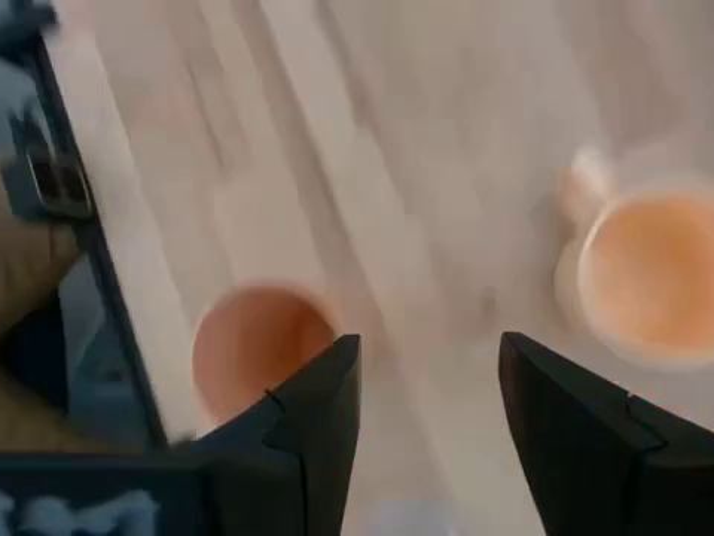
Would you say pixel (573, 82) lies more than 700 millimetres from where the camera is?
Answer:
No
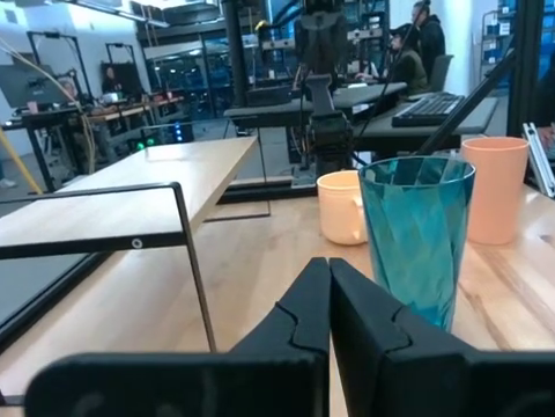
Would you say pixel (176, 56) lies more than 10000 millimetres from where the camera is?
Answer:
No
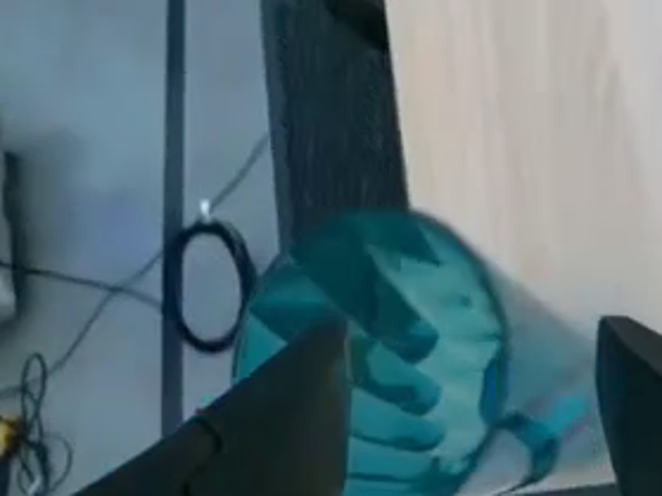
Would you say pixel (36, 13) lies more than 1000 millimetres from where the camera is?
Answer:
Yes
